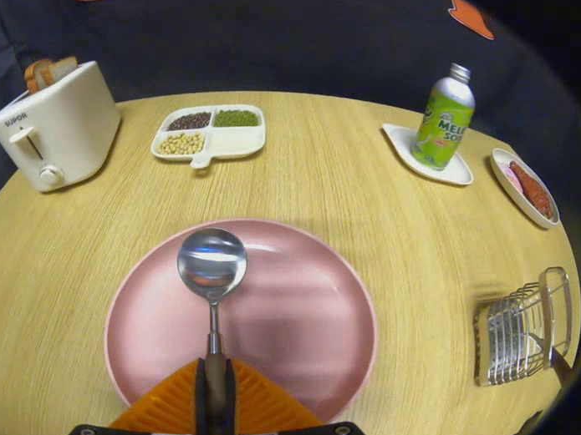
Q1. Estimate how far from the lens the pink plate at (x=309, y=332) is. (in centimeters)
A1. Approx. 19.2 centimeters.

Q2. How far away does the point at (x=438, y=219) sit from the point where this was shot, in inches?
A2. Approx. 11.9 inches.

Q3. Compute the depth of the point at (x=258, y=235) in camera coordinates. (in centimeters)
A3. Approx. 23.7 centimeters.

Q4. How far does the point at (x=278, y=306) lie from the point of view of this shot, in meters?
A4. Approx. 0.205 meters.

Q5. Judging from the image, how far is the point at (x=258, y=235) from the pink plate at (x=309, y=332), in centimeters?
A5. Approx. 10.4 centimeters.

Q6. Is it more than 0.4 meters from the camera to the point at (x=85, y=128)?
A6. No.

